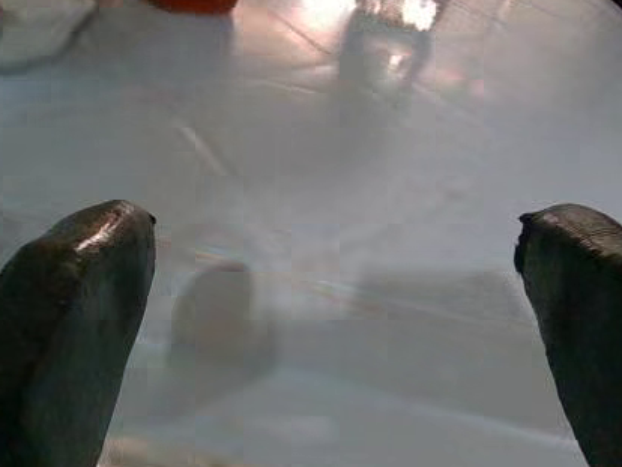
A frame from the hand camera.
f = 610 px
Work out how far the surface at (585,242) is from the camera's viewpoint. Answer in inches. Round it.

3 in or so.

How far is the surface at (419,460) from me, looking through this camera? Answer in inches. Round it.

Depth: 6 in.

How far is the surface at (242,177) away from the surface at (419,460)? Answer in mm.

About 109 mm.

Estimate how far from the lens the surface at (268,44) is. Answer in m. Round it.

Estimated at 0.33 m.

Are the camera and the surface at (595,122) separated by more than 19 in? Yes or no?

no

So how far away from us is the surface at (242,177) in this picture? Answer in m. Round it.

The surface at (242,177) sits about 0.21 m away.

